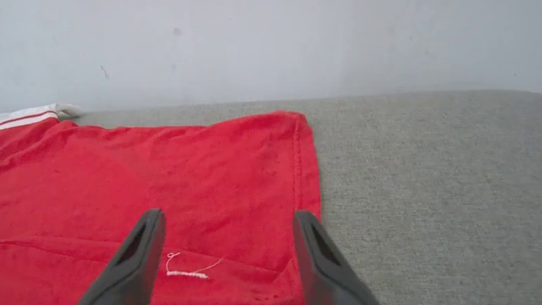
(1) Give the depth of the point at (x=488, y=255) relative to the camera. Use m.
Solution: 0.204 meters
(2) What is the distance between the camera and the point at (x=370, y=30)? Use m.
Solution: 0.442 meters
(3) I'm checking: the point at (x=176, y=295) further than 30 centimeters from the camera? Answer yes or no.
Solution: No
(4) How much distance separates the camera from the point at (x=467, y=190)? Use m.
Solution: 0.249 meters
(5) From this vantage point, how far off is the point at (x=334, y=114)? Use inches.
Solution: 13.7 inches
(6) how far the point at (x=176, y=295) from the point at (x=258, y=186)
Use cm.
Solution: 9.9 centimeters
